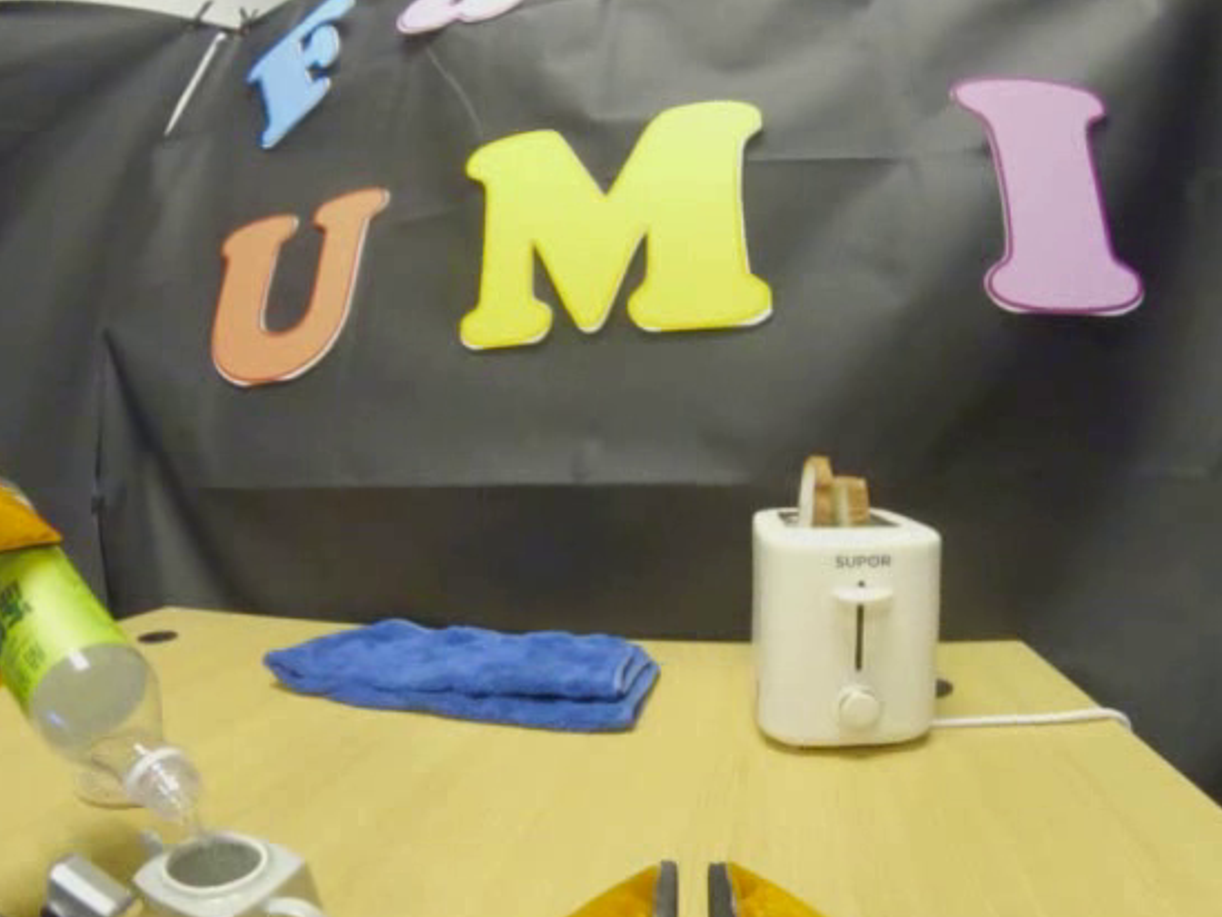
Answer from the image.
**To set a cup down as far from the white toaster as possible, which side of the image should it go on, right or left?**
Left

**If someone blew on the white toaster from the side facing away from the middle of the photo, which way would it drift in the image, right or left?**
Left

